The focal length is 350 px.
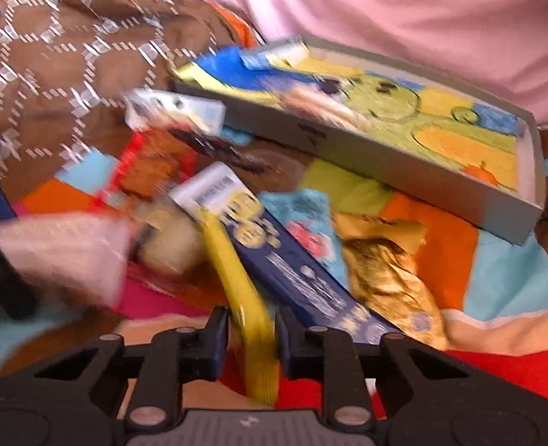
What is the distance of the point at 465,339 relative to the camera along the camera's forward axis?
174 mm

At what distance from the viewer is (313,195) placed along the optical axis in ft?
0.798

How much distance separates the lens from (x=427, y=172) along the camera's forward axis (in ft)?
0.725

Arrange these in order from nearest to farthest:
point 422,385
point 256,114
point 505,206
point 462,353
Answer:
1. point 422,385
2. point 462,353
3. point 505,206
4. point 256,114

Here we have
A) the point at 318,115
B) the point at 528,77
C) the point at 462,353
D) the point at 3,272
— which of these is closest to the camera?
the point at 3,272

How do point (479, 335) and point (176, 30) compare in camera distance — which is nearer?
point (479, 335)

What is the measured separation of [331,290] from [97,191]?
201 mm

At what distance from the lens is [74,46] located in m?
0.313

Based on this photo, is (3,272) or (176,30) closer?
(3,272)

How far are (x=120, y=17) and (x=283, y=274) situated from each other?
38.6 cm

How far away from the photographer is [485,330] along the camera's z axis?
0.175 meters

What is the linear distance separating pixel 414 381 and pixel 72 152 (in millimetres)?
328

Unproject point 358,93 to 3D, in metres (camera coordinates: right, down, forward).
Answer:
(0.102, -0.153, 0.389)

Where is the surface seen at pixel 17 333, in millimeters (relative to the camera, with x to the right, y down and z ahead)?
(-138, 60, 145)

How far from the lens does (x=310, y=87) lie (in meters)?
0.399

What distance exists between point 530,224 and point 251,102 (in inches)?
9.21

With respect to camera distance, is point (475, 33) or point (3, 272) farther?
point (475, 33)

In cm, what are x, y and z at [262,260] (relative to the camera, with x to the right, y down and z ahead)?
(-0.6, 2.1, 19.2)

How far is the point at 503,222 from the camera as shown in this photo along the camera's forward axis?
204 millimetres

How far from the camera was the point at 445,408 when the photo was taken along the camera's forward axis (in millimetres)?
54

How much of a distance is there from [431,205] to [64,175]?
1.001 feet

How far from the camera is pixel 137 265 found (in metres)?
0.213

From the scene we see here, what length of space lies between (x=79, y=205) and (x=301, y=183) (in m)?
0.177
